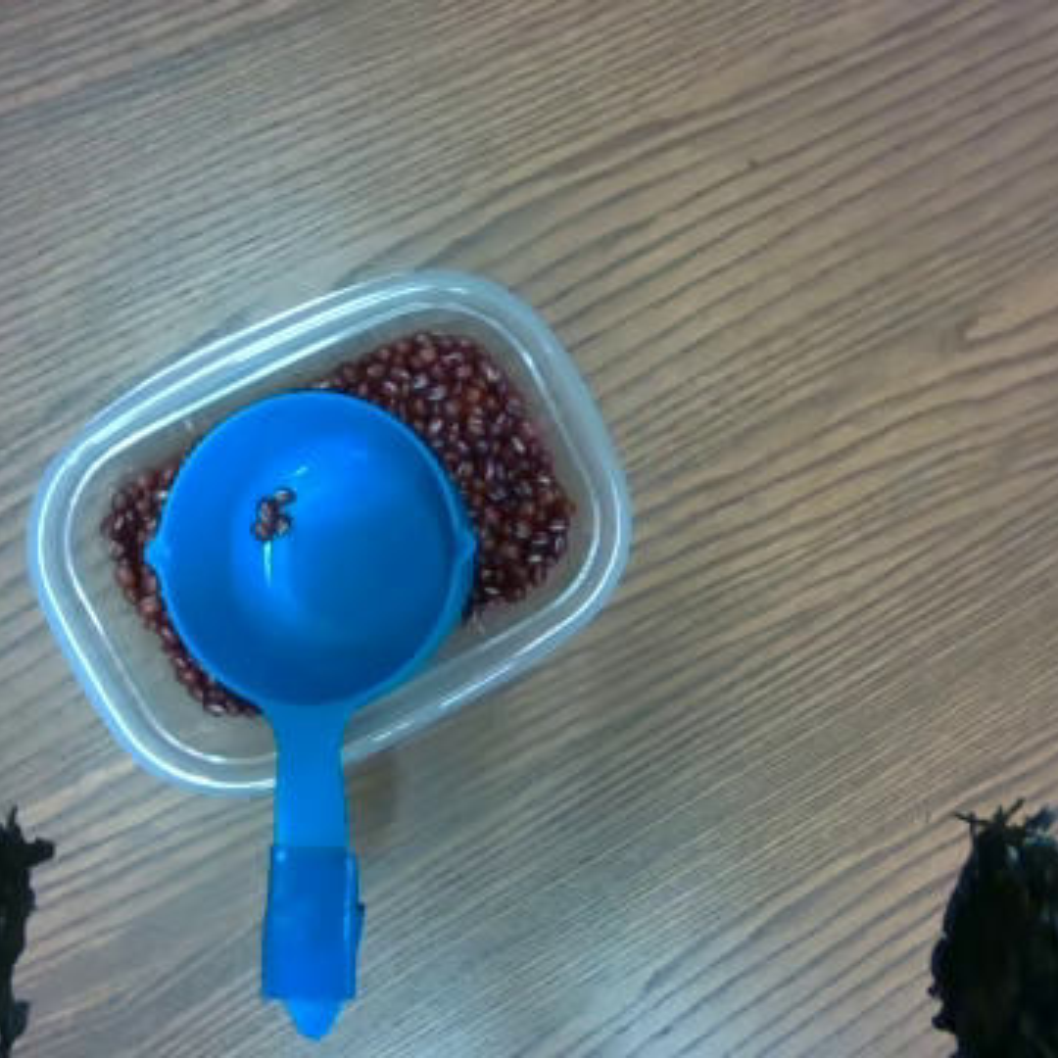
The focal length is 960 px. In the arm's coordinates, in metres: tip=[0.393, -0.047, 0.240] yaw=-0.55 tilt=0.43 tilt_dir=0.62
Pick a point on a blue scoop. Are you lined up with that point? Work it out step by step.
Blue scoop: pixel (304, 545)
Going straight down, the gripper lands at: (390, 626)
Gap right in the image ≈ -0.024 m
Gap up in the image ≈ 0.023 m
Image right, in the arm's axes = (cos(yaw), sin(yaw)) = (cos(-0.55), sin(-0.55)) = (0.853, -0.523)
Image up, in the arm's axes = (-sin(yaw), cos(yaw)) = (0.523, 0.853)
Move = gap right × image right + gap up × image up = -0.024 × (0.853, -0.523) + 0.023 × (0.523, 0.853) = (-0.008, 0.032) m
New position = tip + move = (0.393, -0.047) + (-0.008, 0.032) = (0.385, -0.015) m
Distance to move = √((-0.008)² + 0.032²) = 0.033 m
Lined up (within 0.02 m)? 0.033 ≥ 0.02, so no
